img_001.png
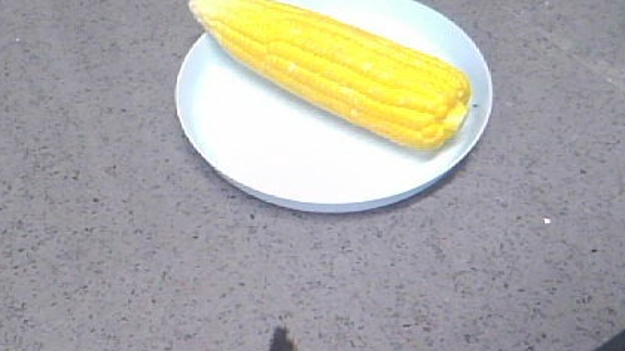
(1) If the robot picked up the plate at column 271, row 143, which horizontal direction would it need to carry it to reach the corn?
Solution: right
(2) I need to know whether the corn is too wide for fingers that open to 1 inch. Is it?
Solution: yes
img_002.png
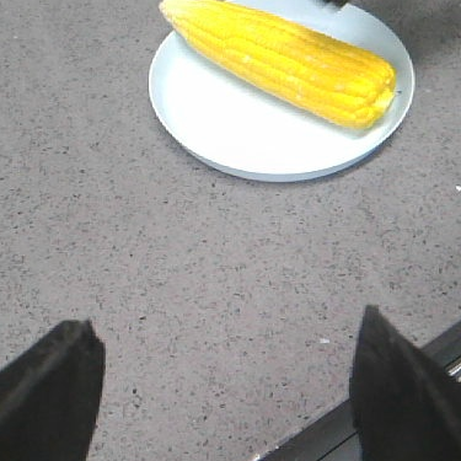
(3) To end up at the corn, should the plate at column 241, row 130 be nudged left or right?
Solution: right
